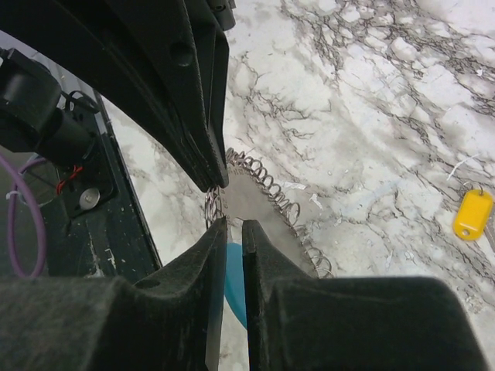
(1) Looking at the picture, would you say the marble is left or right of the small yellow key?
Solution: left
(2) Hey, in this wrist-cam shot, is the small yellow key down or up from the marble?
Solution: down
